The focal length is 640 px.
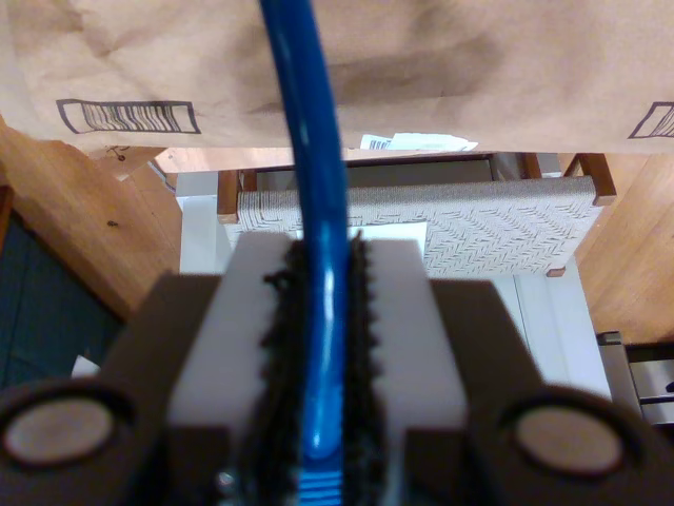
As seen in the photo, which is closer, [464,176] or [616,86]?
[616,86]

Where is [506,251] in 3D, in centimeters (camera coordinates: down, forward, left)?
(0.2, 160.8, -40.4)

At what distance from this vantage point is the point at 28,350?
2061mm

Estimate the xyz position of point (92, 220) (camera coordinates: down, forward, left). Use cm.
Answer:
(-10.0, 216.8, 84.8)

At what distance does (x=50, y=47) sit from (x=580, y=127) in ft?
1.026

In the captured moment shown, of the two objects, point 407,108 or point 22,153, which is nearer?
point 407,108

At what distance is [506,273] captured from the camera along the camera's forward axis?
5.622ft

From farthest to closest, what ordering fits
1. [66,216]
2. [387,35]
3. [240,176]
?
[66,216], [240,176], [387,35]

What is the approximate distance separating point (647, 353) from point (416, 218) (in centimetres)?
237.1

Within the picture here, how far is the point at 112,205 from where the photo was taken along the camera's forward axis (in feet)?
6.889

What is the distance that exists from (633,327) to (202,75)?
9.873ft

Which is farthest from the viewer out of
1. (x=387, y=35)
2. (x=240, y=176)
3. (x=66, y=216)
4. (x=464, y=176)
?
(x=66, y=216)

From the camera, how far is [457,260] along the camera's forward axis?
163.8 centimetres

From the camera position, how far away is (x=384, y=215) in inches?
56.21

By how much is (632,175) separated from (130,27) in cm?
192.8

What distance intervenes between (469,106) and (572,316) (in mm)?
1412

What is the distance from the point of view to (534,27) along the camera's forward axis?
33.6 centimetres

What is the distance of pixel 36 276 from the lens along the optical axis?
7.075 feet

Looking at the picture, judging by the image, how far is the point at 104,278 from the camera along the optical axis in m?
2.504

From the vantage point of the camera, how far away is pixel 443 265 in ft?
5.414

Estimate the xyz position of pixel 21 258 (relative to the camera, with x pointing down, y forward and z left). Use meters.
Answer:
(0.027, 2.091, 1.044)

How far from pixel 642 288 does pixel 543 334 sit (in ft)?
4.024

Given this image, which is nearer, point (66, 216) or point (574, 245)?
point (574, 245)
